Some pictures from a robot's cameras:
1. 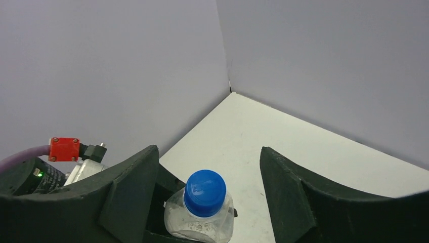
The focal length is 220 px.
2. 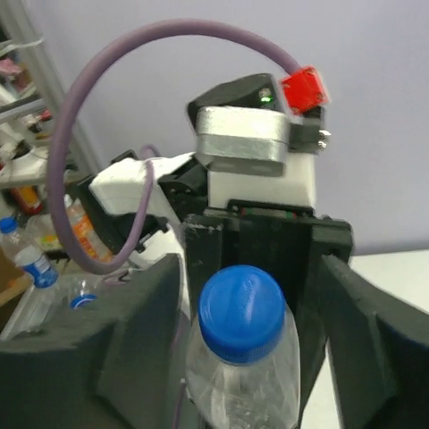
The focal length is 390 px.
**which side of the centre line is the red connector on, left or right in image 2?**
Right.

